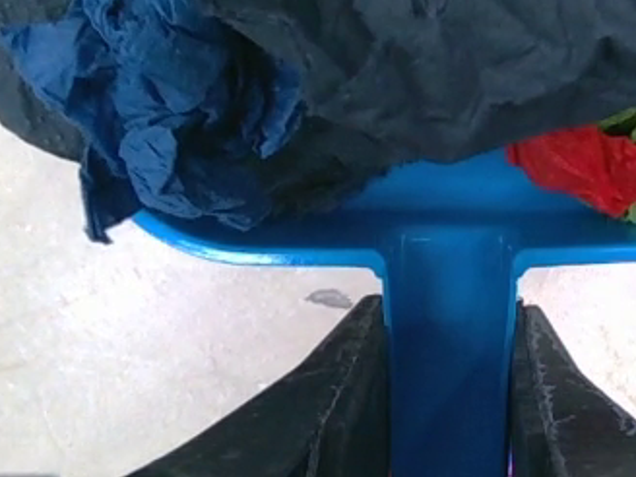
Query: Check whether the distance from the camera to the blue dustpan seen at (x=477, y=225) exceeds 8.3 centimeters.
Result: yes
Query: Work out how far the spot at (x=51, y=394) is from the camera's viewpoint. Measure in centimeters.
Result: About 29.5 centimeters.
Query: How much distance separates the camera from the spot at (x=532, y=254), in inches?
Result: 4.9 inches, roughly.
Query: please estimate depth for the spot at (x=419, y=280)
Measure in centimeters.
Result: I'd say 12.9 centimeters.
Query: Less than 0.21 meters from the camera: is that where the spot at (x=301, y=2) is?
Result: yes
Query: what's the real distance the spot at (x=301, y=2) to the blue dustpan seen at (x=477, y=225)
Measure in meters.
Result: Around 0.050 meters.
